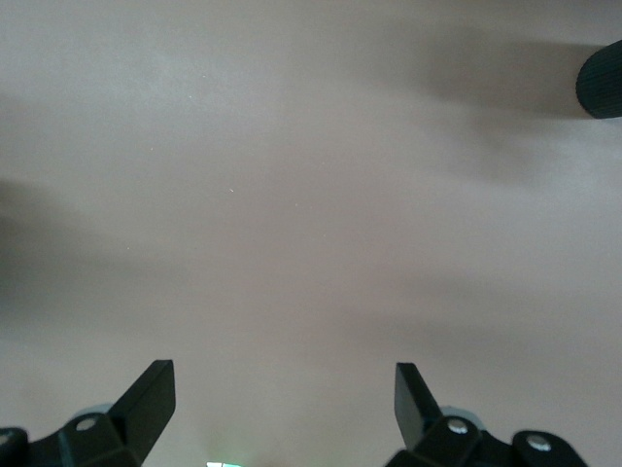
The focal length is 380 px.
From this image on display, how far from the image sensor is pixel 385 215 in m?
0.564

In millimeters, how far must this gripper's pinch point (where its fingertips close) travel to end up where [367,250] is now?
423

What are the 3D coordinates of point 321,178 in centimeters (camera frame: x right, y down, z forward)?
(1.1, -8.3, 55.6)

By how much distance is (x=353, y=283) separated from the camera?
0.584m

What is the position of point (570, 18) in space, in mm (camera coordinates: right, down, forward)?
(350, -295, 509)

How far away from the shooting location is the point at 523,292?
22.84 inches

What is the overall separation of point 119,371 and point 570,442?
76.4cm

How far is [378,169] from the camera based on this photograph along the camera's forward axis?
55.2 cm

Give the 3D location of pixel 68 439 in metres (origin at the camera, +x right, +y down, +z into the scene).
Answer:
(-0.066, 0.055, 0.101)

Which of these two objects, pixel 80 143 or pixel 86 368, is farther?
pixel 86 368

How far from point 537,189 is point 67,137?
702 millimetres

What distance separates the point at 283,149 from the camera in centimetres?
55.0

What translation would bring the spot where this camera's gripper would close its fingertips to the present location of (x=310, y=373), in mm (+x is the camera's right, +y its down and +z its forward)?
(6, 166, 451)

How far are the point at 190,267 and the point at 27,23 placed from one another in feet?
1.347

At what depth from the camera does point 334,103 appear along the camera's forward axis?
21.12 inches

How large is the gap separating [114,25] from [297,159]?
12.51 inches

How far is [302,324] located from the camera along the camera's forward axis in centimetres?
59.9

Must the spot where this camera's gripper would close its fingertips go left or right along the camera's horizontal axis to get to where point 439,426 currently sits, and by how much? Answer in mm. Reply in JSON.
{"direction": "right", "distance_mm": 47}

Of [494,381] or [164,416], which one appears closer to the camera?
[164,416]

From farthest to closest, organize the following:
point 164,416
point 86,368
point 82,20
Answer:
point 86,368, point 82,20, point 164,416

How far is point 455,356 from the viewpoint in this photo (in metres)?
0.602

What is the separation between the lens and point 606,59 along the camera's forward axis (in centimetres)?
46.4

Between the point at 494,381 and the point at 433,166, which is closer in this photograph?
the point at 433,166

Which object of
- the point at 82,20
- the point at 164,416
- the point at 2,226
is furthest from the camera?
the point at 2,226

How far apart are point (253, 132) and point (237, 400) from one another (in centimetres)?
43.5

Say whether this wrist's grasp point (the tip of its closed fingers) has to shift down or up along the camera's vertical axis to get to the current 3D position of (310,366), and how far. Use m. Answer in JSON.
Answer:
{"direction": "down", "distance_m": 0.154}

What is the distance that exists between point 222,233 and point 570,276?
1.772 feet
